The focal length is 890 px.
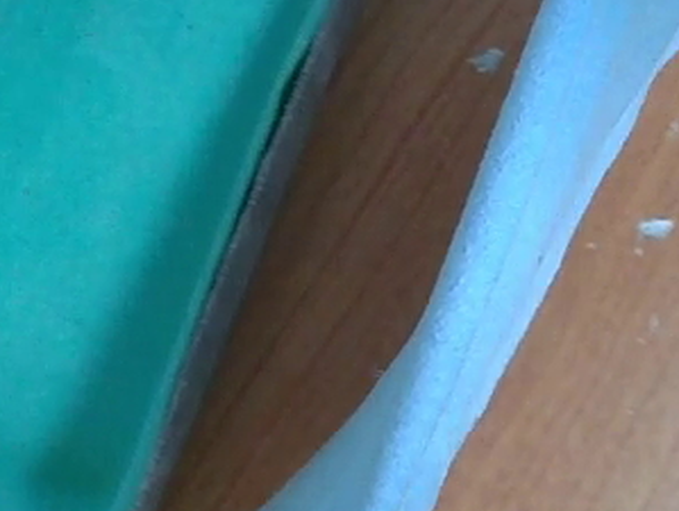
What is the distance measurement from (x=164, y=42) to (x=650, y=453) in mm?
122

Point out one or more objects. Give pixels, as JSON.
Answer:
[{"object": "light blue cloth", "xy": [555, 187]}]

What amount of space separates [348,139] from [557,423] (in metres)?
0.067

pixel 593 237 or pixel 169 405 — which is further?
pixel 593 237

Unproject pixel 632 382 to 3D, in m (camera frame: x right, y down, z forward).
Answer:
(0.055, 0.024, 0.165)

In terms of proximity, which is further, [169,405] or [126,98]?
[126,98]

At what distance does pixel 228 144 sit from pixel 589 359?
80mm

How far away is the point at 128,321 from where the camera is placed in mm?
165

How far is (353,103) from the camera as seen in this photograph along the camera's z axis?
178mm

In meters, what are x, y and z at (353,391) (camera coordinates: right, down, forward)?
(0.003, 0.026, 0.164)

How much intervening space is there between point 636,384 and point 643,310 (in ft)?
0.047

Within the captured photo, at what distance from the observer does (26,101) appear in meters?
0.174

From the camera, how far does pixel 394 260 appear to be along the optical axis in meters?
0.170

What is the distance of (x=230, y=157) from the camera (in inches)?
6.81

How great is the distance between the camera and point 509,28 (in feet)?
0.596

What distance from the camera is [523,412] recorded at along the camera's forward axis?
164 millimetres

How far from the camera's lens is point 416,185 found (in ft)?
0.570
